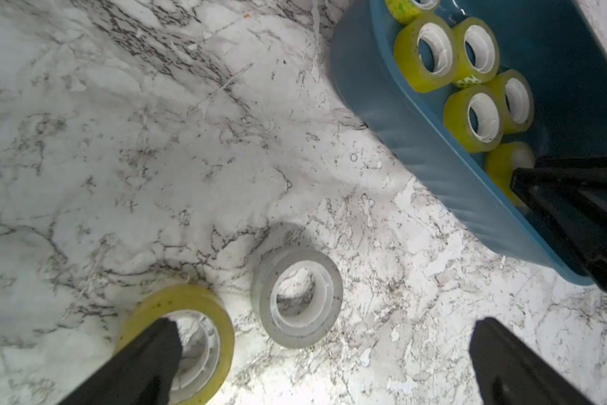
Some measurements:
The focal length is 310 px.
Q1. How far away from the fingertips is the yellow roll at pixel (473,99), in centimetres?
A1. Approximately 19.8 cm.

